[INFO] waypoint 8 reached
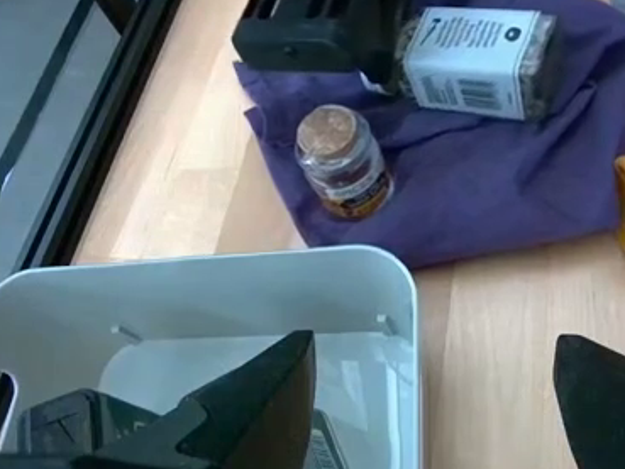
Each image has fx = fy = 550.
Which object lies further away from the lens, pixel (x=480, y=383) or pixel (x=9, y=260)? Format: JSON {"value": "pixel (x=9, y=260)"}
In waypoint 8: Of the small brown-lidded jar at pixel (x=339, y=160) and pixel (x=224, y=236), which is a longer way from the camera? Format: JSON {"value": "pixel (x=224, y=236)"}
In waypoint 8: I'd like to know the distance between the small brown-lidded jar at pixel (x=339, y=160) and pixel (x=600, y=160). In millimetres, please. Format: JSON {"value_mm": 133}
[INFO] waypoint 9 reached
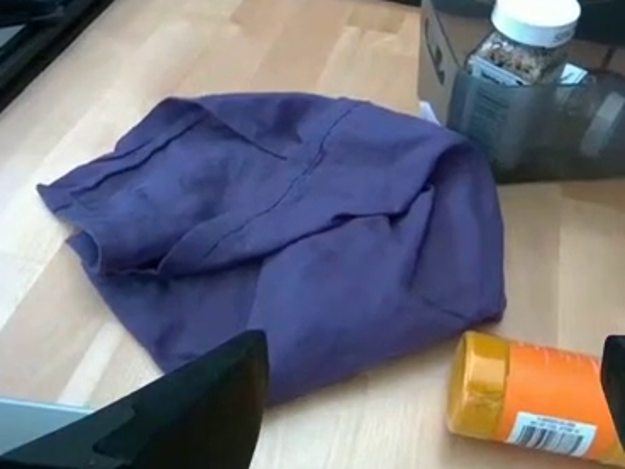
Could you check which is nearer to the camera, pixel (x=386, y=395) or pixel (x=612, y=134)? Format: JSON {"value": "pixel (x=386, y=395)"}
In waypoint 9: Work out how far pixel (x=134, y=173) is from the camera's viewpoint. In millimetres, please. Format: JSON {"value_mm": 357}
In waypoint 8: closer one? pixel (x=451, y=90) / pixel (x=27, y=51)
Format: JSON {"value": "pixel (x=451, y=90)"}
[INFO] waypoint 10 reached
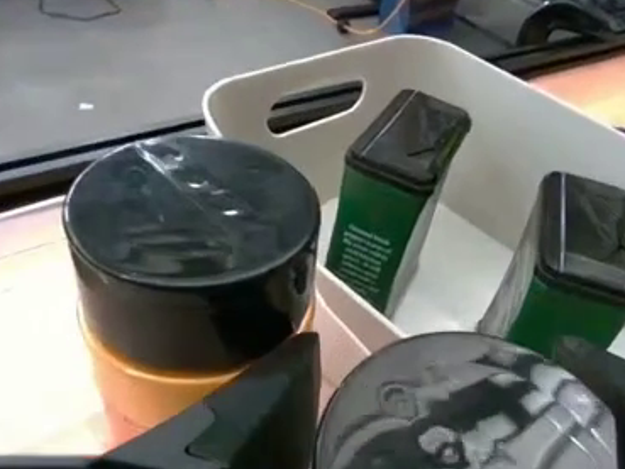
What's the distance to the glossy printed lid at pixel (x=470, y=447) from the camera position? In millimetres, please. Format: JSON {"value_mm": 75}
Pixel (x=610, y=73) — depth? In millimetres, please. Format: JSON {"value_mm": 484}
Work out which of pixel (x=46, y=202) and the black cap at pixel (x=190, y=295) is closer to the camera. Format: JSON {"value": "black cap at pixel (x=190, y=295)"}
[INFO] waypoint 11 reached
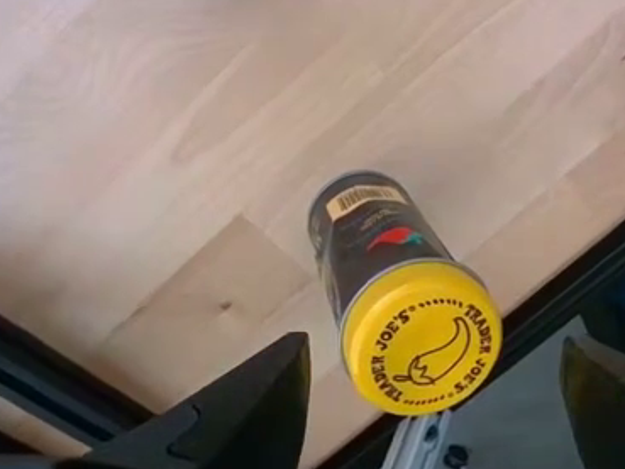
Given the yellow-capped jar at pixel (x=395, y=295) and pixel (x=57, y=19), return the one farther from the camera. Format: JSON {"value": "pixel (x=57, y=19)"}
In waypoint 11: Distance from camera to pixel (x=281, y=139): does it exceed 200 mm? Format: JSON {"value": true}
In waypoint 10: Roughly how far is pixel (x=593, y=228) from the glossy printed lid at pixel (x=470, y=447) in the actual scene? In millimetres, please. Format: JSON {"value_mm": 113}
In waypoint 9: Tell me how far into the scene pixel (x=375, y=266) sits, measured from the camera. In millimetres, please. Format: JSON {"value_mm": 278}
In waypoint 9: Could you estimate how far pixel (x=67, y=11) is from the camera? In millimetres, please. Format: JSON {"value_mm": 450}
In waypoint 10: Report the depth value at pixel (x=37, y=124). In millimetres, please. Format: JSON {"value_mm": 1803}
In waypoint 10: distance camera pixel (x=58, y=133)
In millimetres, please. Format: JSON {"value_mm": 1774}
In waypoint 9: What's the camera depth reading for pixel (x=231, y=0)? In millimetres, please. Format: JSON {"value_mm": 497}
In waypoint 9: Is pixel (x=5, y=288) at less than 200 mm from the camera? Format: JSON {"value": false}
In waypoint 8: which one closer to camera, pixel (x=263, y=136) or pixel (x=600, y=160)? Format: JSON {"value": "pixel (x=600, y=160)"}
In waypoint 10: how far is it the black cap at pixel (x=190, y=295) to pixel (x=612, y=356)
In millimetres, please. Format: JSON {"value_mm": 71}
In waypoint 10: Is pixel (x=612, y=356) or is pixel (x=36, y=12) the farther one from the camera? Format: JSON {"value": "pixel (x=36, y=12)"}
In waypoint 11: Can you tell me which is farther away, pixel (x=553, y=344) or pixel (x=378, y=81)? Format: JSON {"value": "pixel (x=553, y=344)"}
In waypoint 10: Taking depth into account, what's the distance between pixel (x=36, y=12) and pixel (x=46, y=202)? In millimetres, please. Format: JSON {"value_mm": 2481}
